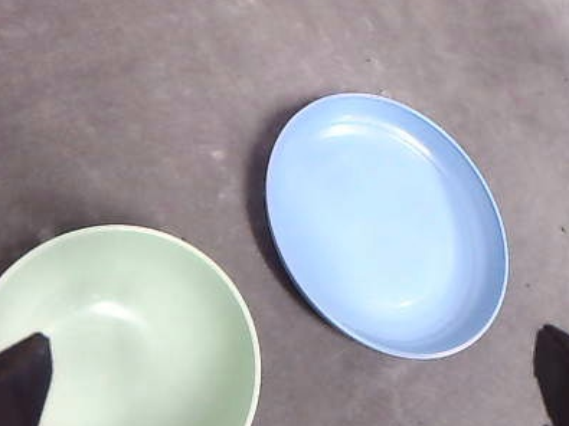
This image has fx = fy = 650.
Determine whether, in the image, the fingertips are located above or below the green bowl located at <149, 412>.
Above

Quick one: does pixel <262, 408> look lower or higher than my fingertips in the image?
Lower

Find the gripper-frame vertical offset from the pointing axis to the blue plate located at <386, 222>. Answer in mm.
Down by 119 mm

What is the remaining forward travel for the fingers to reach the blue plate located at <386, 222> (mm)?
Approx. 338 mm

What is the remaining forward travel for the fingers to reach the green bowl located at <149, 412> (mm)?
Approx. 179 mm

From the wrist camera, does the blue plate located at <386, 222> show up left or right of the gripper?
Right

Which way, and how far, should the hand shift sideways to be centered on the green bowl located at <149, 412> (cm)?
Left by 7.9 cm

